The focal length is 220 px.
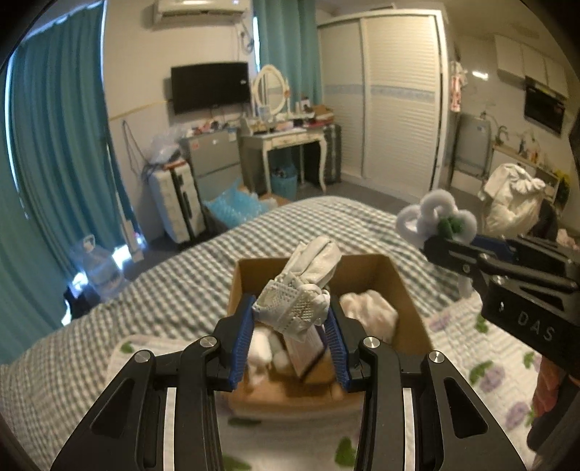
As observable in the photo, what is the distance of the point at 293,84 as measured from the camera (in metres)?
1.943

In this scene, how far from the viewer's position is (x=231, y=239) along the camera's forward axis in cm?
50.7

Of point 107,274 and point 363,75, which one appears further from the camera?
point 363,75

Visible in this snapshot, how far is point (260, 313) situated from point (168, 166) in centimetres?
155.5

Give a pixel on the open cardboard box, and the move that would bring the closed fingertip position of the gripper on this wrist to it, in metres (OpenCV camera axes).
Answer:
[398, 295], offset (0.151, 0.035, 0.142)

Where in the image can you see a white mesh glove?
(303,290)

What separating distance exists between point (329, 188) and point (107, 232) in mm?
2276

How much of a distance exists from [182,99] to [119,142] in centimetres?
60.3

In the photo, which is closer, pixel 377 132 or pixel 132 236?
pixel 132 236

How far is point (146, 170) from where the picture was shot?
145.0 centimetres

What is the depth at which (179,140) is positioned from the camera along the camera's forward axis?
1389mm

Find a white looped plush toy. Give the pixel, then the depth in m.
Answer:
(431,215), 0.120 m

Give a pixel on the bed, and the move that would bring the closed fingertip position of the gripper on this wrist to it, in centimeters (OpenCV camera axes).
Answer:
(173, 290), offset (-20.6, 4.9, 23.4)

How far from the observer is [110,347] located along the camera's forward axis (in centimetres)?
25.5

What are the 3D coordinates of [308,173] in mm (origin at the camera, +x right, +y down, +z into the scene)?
(237, -804, 2451)

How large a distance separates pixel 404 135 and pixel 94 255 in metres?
2.707

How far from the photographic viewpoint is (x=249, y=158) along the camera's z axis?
1.960 m

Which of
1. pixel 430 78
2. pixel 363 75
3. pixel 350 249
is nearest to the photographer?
pixel 350 249

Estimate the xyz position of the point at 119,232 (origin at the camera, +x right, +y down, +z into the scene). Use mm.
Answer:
(-1438, -99, 1533)

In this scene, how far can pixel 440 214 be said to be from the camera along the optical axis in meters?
0.120

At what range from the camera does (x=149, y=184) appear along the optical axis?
57.55 inches
